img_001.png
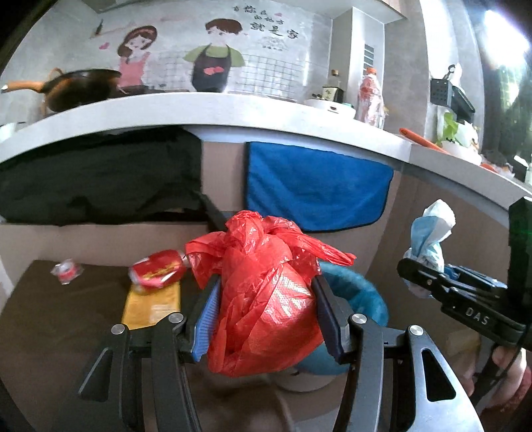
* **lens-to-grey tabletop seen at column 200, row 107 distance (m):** 0.263
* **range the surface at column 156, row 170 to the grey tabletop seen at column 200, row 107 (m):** 0.129
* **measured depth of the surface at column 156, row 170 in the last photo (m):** 0.302
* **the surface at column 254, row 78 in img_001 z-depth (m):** 0.724
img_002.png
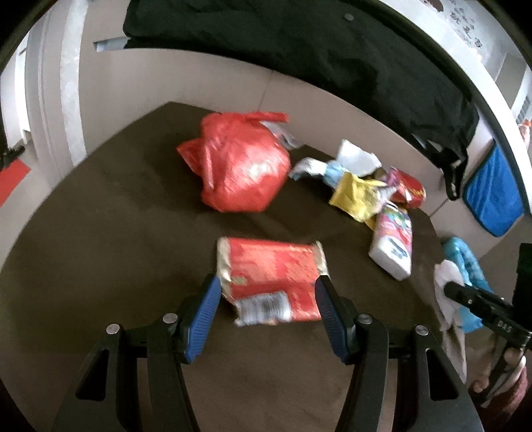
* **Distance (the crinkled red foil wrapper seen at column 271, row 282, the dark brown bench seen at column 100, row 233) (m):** 0.137
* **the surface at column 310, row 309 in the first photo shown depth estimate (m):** 0.099
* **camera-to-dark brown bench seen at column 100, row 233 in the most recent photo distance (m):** 0.119
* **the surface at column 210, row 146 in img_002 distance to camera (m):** 0.137
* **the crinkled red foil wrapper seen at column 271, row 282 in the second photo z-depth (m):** 0.137
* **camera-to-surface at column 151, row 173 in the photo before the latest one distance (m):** 0.302
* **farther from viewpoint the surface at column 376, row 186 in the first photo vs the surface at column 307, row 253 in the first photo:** surface at column 376, row 186 in the first photo
